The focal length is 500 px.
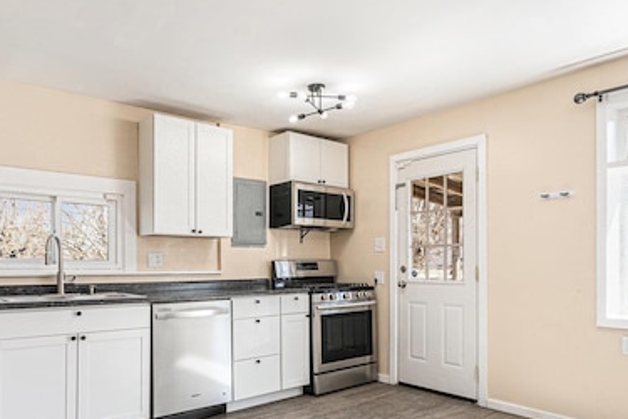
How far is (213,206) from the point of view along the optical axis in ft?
14.4

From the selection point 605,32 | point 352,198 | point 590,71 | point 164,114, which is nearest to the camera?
point 605,32

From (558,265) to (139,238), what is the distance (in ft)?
10.9

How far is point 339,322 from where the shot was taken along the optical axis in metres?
4.68

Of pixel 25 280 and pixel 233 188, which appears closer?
pixel 25 280

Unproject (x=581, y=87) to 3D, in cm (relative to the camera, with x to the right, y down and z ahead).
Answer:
(188, -84, 360)

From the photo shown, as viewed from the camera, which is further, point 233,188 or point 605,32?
point 233,188

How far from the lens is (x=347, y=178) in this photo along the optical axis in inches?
213

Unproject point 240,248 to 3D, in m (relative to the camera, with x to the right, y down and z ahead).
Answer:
(-0.72, 0.39, 4.88)

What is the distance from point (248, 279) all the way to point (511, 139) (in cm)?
267

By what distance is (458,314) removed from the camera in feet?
14.1

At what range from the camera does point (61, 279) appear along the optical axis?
12.1ft

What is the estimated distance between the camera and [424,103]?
14.2ft

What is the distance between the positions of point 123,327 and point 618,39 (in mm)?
3656

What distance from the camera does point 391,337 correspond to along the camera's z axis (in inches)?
190

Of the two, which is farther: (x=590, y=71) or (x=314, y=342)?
(x=314, y=342)

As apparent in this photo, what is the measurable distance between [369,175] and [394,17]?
2.49 m

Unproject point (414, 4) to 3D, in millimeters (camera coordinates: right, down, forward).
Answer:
(524, -1063, 2699)

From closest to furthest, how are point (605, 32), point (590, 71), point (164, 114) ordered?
1. point (605, 32)
2. point (590, 71)
3. point (164, 114)

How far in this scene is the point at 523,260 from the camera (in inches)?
152

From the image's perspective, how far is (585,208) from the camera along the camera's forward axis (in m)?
3.52

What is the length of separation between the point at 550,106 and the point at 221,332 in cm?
301

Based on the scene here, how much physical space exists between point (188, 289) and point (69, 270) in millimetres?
995
